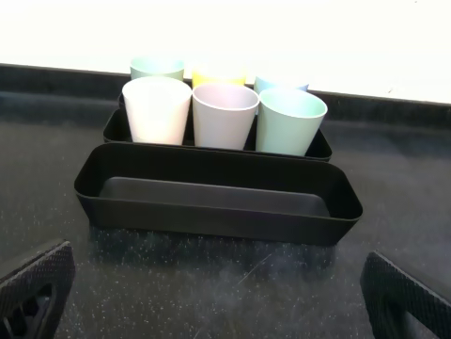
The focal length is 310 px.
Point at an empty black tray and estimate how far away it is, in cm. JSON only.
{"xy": [218, 192], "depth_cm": 36.7}
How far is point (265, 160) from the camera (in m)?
0.353
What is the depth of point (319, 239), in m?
0.318
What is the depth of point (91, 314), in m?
0.241
